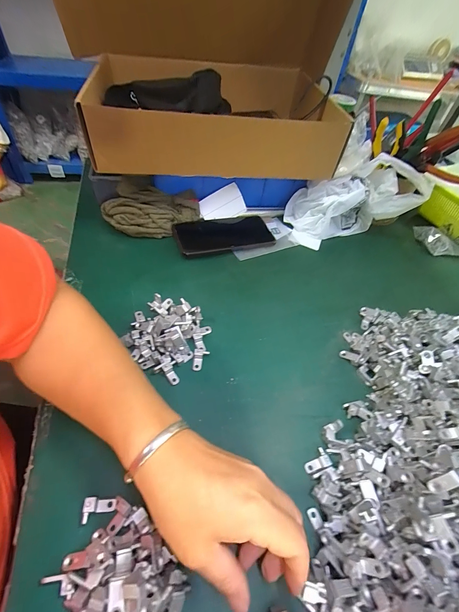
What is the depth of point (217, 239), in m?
0.469
